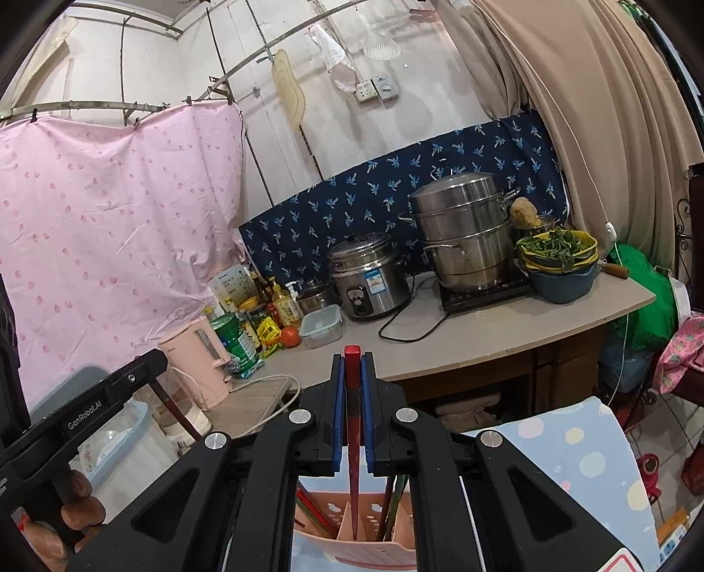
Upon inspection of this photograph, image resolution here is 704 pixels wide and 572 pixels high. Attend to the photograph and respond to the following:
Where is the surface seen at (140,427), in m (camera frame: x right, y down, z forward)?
(-0.404, 0.249, 0.351)

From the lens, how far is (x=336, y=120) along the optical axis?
1.053 meters

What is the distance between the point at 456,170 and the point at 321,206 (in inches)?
22.81

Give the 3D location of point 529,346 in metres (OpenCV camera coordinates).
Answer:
(0.399, 0.116, 0.522)

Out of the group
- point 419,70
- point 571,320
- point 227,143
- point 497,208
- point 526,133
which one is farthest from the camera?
point 227,143

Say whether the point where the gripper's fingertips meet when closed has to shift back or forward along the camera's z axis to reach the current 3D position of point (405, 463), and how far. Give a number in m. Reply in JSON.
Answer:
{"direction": "back", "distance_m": 0.068}

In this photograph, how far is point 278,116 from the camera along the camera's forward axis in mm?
1085

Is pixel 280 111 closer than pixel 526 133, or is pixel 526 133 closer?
pixel 526 133

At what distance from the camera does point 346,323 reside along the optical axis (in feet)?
3.299

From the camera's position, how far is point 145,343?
2.221ft

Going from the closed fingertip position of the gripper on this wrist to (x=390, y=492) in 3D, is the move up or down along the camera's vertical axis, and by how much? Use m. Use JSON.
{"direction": "down", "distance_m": 0.165}

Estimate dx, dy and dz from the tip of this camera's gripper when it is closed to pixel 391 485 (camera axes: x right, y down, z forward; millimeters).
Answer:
(37, 155, 95)

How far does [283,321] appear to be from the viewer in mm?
1113

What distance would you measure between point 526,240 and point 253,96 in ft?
4.538

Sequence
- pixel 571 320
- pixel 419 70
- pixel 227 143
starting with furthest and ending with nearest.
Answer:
pixel 227 143
pixel 419 70
pixel 571 320

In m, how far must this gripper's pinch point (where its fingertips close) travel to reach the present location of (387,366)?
0.562

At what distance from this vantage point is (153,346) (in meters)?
0.704

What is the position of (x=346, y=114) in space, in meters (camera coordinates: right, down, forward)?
(-0.031, -0.815, 1.033)

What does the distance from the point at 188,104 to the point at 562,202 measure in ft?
5.294

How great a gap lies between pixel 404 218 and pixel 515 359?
2.148 feet

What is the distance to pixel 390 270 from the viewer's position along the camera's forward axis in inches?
35.36

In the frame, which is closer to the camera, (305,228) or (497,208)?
(497,208)

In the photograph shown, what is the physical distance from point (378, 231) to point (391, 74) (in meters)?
0.750

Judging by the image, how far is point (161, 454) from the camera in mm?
374

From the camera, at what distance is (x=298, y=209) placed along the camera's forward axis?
1144 mm

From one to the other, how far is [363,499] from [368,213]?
1010 mm

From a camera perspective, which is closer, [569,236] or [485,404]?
[569,236]
